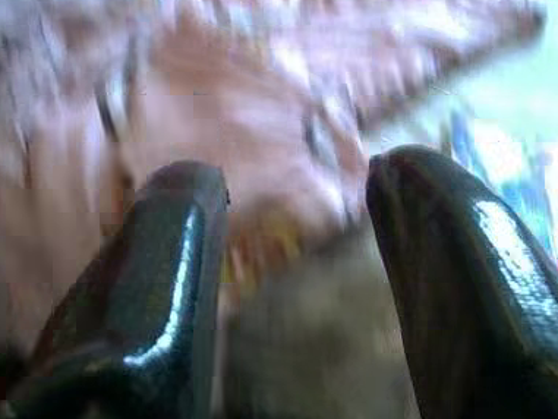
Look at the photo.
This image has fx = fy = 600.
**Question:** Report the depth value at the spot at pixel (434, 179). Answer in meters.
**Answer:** 0.079 m

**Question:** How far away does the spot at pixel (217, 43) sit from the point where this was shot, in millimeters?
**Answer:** 610 mm

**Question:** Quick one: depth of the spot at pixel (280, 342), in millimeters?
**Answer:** 565 mm

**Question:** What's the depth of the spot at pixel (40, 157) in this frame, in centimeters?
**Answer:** 55.4 cm

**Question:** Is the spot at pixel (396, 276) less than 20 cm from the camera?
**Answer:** yes

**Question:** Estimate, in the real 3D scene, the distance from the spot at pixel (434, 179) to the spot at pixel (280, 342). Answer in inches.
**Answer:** 19.8 in

